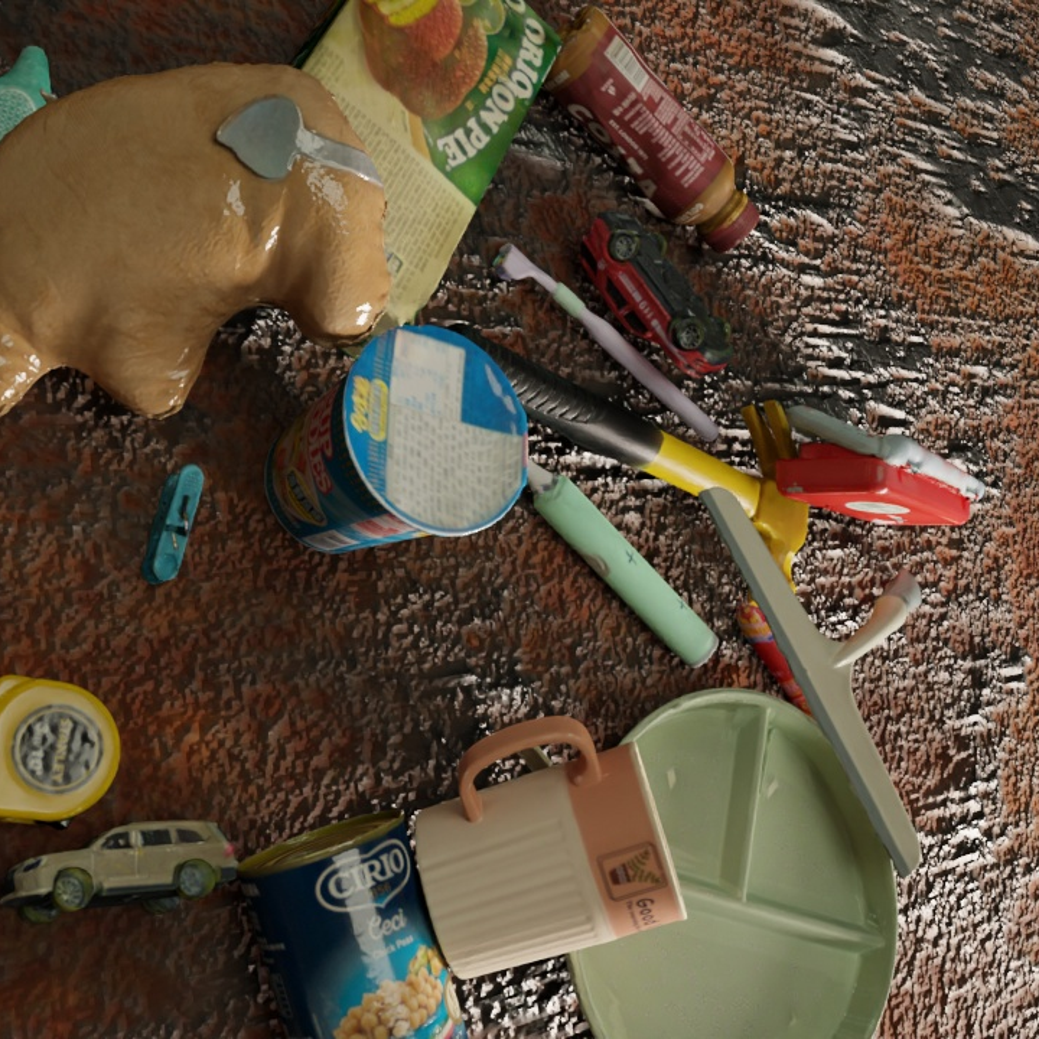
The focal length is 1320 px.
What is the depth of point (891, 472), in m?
0.832
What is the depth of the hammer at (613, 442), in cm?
77.6
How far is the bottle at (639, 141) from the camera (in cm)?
85.5
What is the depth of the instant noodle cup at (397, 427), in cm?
62.9
